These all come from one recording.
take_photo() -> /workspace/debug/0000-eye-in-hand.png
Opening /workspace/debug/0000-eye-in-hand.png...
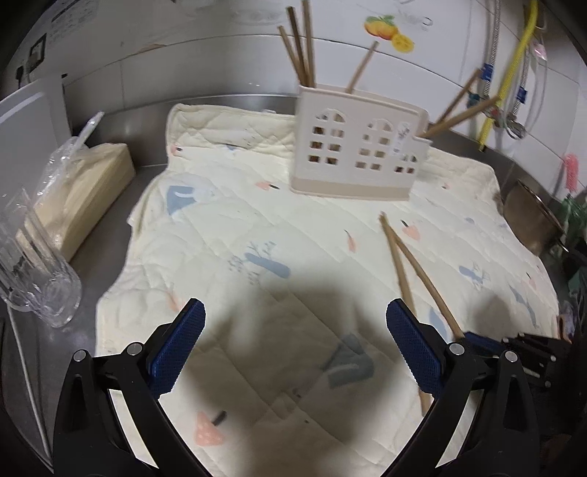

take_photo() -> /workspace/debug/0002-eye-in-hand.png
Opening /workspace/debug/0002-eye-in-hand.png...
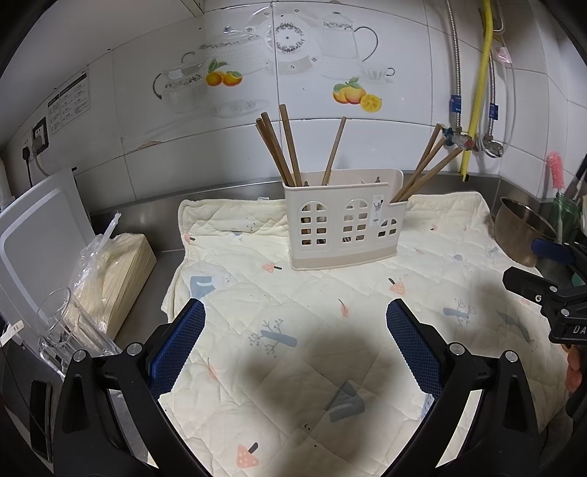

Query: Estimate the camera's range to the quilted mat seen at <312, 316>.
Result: approx. 286 millimeters
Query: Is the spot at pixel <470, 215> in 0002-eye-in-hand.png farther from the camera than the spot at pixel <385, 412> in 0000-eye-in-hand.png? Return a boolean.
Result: true
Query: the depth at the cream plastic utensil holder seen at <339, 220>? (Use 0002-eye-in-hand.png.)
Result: approx. 318 millimeters
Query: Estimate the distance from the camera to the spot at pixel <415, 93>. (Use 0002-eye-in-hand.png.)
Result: approx. 349 millimeters
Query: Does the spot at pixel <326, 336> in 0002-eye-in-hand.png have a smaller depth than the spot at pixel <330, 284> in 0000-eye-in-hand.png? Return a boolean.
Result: false
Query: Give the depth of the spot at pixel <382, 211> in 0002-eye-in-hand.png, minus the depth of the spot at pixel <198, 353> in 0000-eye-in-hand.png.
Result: 177 millimeters
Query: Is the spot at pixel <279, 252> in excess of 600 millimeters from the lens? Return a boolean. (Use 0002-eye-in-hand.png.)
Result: false
